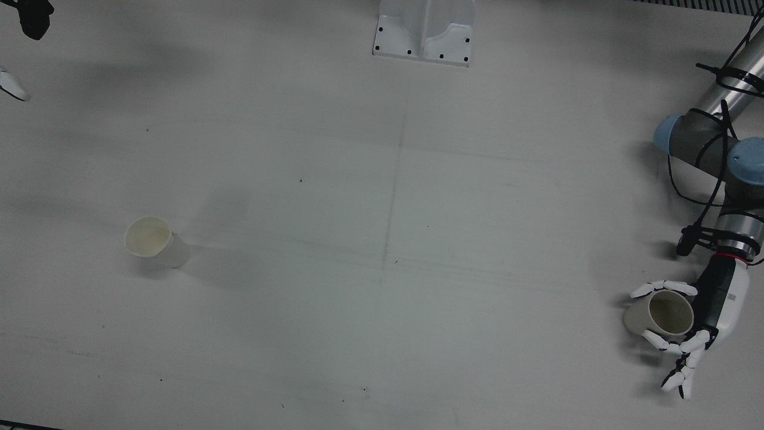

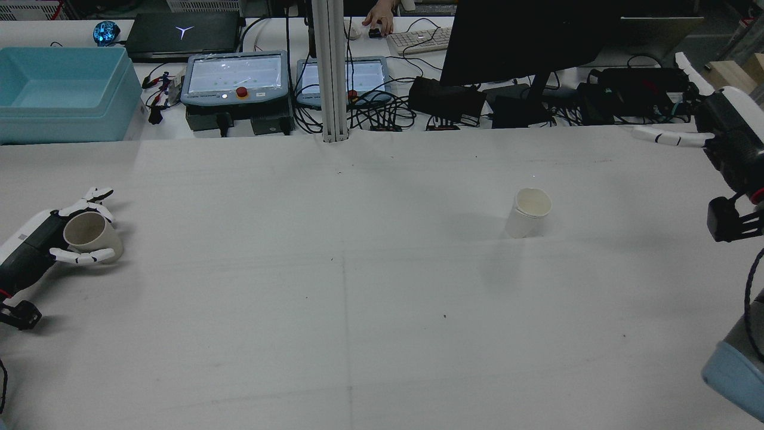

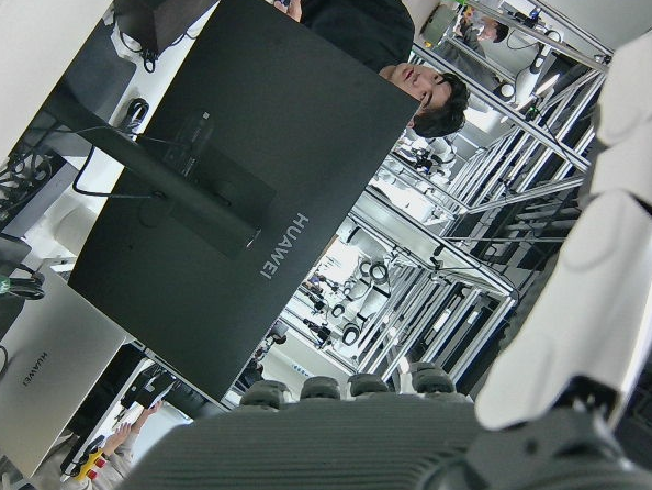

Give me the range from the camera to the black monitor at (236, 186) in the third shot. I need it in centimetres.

72.9 centimeters

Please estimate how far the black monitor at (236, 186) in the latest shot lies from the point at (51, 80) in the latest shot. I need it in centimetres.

26.3 centimeters

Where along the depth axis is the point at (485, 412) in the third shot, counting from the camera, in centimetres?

8.2 centimeters

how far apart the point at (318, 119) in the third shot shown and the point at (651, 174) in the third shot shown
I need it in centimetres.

63.9 centimeters

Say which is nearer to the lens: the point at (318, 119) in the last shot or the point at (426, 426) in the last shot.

The point at (426, 426) in the last shot

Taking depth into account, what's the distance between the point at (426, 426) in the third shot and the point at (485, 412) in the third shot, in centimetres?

1.4 centimeters

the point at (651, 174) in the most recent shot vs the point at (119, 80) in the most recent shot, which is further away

The point at (119, 80) in the most recent shot

